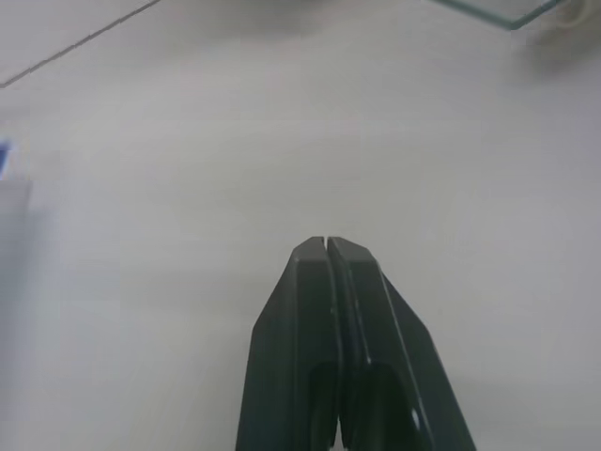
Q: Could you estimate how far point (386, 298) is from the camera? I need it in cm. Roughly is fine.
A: 7 cm
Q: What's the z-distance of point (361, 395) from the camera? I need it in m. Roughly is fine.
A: 0.06 m
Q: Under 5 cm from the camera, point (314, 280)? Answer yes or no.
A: no
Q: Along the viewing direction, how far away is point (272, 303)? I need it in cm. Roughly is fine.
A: 7 cm
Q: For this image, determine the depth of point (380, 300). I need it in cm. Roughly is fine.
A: 7 cm
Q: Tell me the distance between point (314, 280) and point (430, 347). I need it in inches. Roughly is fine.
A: 1 in
